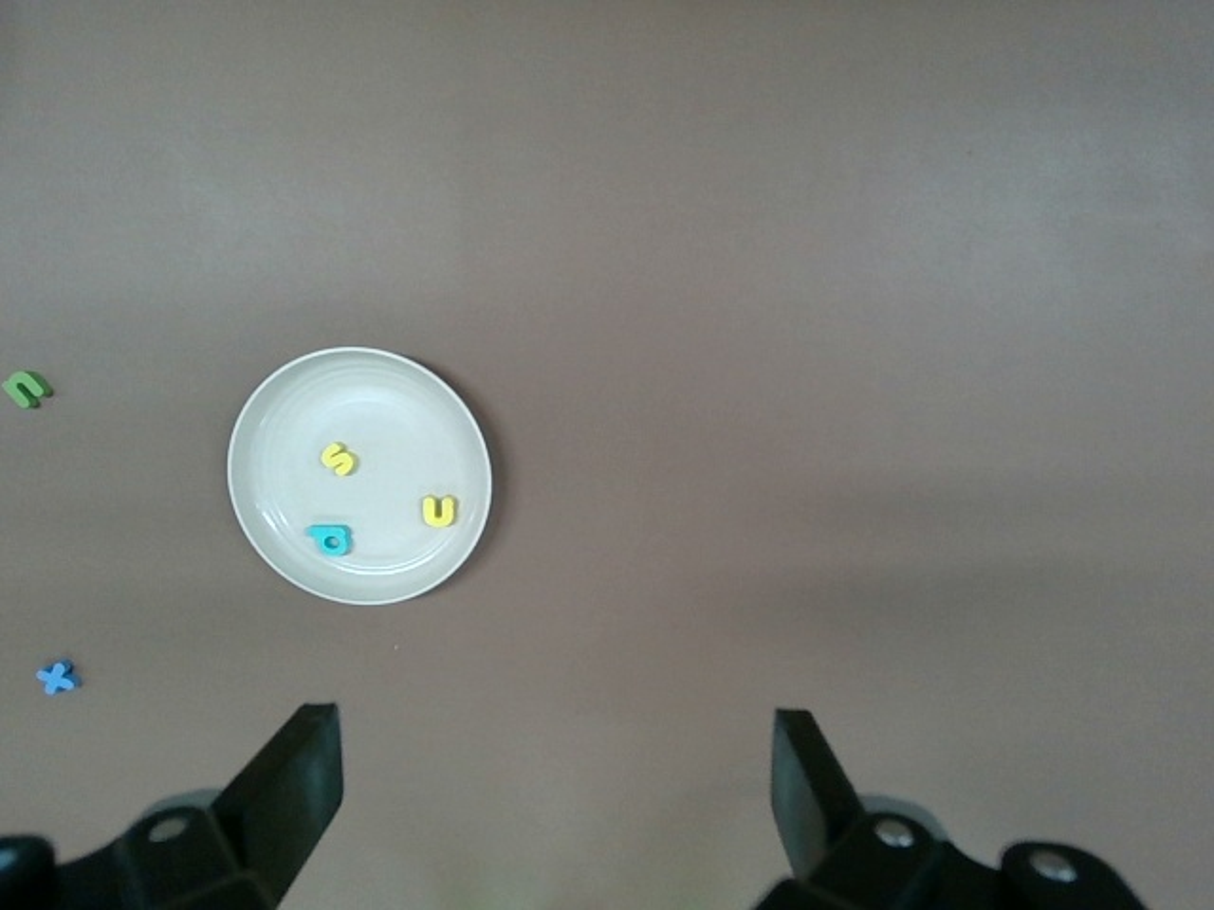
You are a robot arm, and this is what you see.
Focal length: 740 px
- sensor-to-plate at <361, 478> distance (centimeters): 57.0
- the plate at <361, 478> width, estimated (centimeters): 19.7
